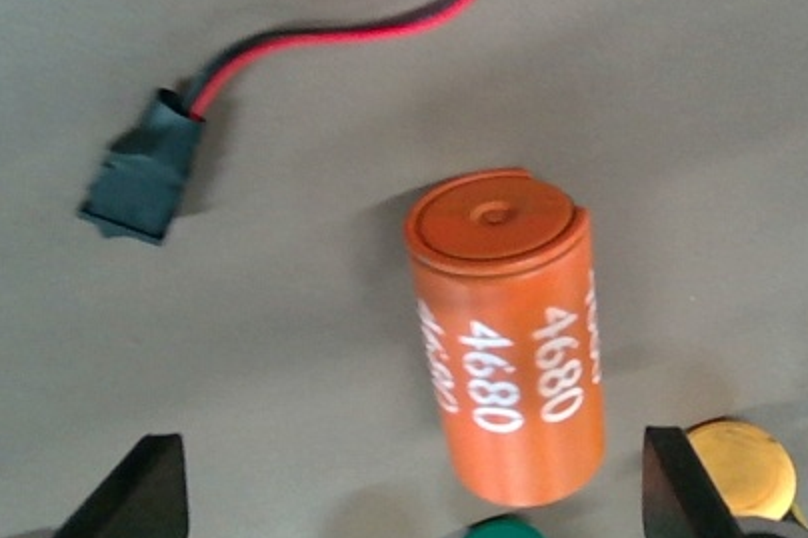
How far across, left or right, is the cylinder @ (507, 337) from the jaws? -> 0.019 metres right
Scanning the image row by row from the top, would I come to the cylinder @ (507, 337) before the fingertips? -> yes
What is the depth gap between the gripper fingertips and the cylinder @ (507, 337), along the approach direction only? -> approximately 0.018 metres
